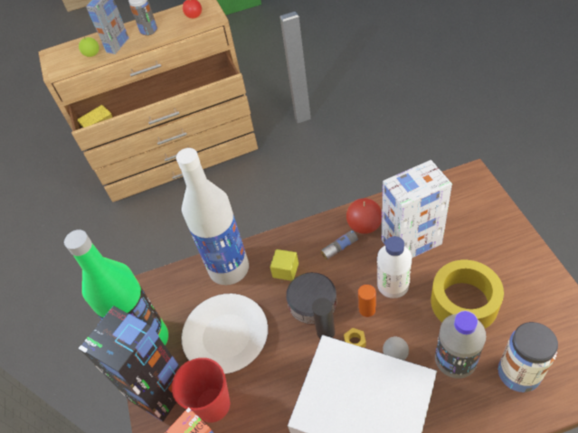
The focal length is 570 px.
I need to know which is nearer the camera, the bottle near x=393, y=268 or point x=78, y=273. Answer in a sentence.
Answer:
That's the bottle near x=393, y=268.
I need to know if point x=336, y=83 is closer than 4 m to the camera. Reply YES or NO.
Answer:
YES
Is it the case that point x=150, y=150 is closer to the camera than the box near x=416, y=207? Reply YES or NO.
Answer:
NO
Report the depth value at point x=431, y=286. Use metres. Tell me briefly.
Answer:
0.99 m from the camera.
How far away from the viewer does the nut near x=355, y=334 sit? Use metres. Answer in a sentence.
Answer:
Its depth is about 0.94 m.
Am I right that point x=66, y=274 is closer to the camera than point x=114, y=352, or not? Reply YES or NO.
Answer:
NO
